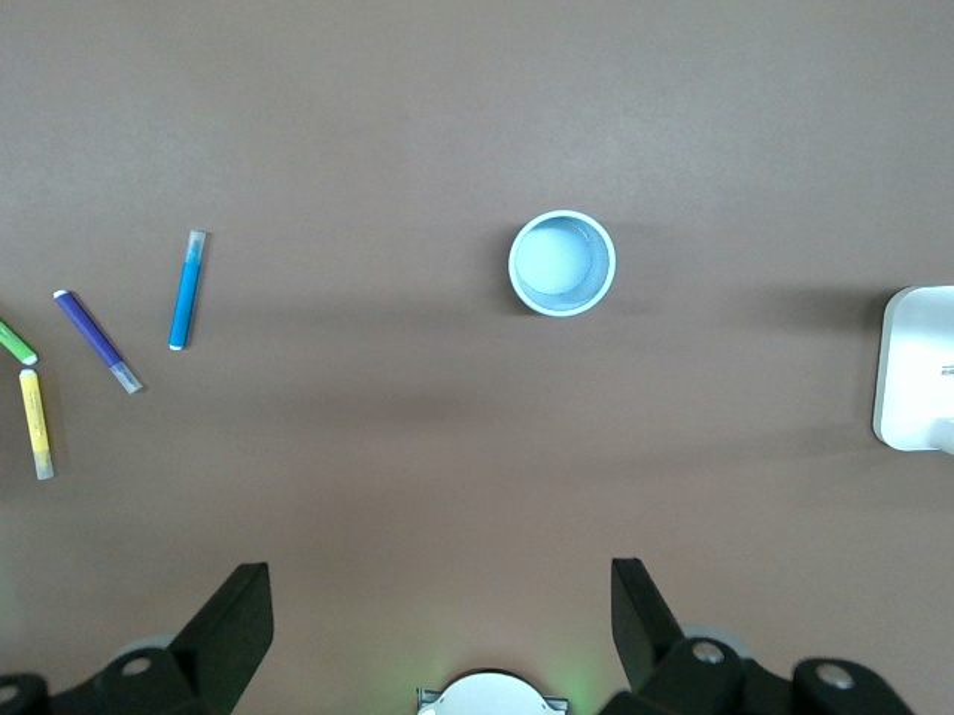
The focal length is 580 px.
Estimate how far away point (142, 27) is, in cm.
55.6
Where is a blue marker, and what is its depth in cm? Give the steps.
Pixel: (187, 289)
Endpoints: (175, 349), (199, 231)
Size in the image = sqrt((199 - 175)**2 + (349 - 231)**2) = 120 px
True size ~ 13.0 cm
Distance from the camera = focal length * true size / size in the image = 580 * 13.0 / 120 = 62.8 cm
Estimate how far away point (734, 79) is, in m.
0.533
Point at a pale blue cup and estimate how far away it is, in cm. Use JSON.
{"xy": [562, 265], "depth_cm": 57.6}
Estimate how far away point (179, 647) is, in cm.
11.4
